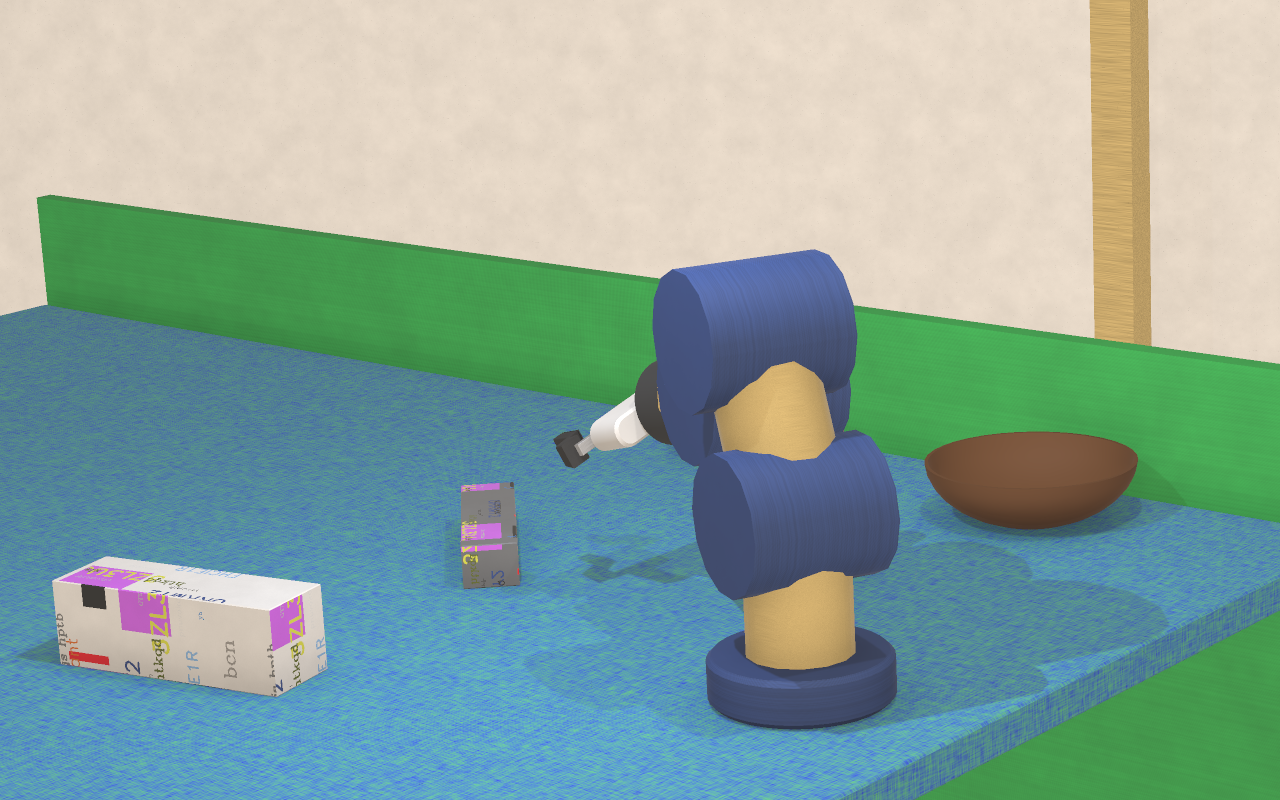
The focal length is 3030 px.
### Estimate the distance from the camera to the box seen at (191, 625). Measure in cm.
Around 223 centimetres

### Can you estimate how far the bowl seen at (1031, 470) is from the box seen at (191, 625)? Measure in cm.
Around 78 centimetres

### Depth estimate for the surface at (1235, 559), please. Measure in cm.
Around 241 centimetres

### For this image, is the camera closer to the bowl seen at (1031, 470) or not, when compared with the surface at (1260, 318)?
Yes

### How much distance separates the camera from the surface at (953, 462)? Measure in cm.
Around 260 centimetres

